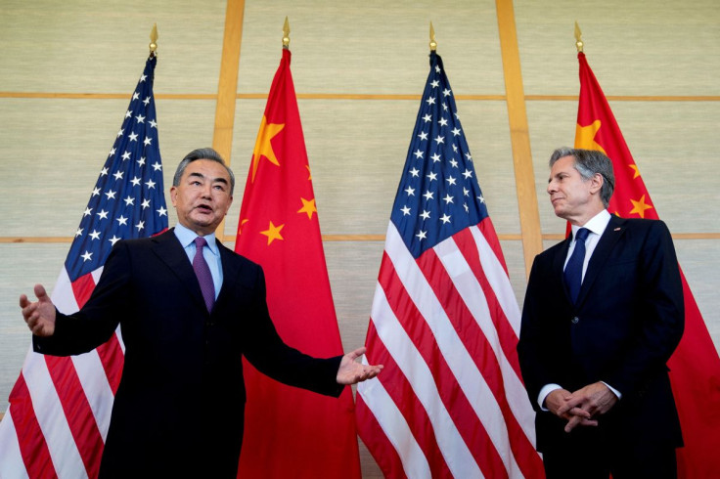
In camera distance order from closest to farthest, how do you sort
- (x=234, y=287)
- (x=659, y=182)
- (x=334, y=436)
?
(x=234, y=287) → (x=334, y=436) → (x=659, y=182)

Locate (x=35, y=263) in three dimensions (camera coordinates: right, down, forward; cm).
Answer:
(-167, 12, 300)

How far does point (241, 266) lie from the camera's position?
195cm

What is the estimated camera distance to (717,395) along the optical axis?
240 cm

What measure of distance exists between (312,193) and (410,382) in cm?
96

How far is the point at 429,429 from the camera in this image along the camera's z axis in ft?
7.76

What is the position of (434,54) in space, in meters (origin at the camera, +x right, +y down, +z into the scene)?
(0.38, -0.95, 2.98)

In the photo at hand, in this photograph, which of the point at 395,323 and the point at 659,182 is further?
the point at 659,182

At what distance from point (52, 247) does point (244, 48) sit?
5.17 ft

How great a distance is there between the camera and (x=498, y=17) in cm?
366

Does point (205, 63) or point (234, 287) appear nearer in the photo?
point (234, 287)

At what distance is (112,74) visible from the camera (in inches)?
135

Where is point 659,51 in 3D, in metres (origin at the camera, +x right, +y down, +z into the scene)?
(1.86, -1.17, 3.62)

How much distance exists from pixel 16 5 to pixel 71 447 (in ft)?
9.19

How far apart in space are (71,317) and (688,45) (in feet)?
12.4

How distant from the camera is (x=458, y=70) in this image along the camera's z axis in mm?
3527

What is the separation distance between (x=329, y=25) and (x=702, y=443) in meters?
2.94

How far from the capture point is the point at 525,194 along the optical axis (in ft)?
10.5

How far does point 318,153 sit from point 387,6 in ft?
3.77

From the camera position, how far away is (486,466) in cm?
232

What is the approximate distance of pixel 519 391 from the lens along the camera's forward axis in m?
2.45

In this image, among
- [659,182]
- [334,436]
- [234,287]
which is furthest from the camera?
[659,182]
